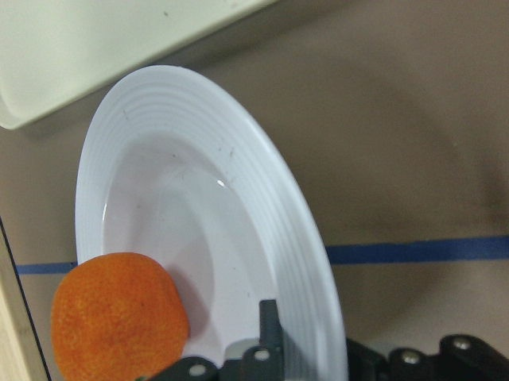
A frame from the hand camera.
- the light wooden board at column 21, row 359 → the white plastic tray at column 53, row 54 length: 31.1 cm
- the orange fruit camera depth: 16.9 cm
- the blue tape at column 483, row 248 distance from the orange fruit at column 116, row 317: 16.1 cm
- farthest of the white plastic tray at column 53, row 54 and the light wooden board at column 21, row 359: the light wooden board
